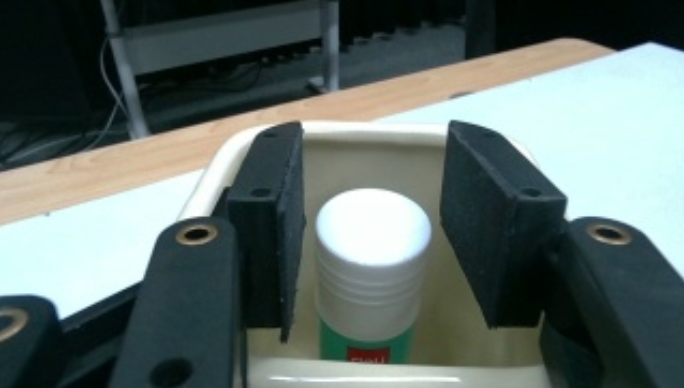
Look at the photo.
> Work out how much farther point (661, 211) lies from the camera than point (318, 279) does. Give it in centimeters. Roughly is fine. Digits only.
17
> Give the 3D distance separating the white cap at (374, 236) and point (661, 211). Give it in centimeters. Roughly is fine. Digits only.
25
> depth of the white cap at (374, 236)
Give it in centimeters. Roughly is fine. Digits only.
10
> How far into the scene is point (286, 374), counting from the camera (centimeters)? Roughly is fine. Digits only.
7
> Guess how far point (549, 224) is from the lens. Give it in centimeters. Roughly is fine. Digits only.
7
